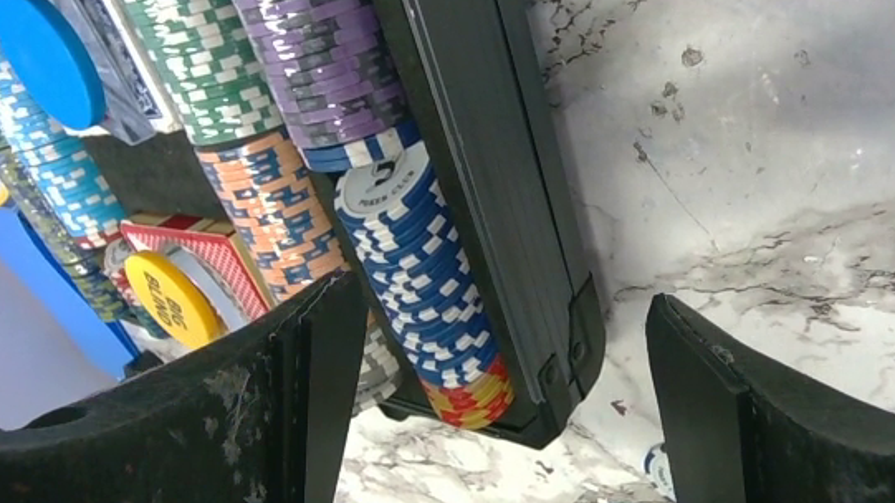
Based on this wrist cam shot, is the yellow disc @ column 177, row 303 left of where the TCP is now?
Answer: Yep
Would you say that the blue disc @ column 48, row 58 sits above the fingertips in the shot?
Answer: Yep
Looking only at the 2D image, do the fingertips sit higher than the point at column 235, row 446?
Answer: Yep
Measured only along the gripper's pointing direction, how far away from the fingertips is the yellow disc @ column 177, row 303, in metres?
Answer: 0.065 metres
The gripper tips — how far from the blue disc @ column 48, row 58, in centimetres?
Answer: 18.1 centimetres
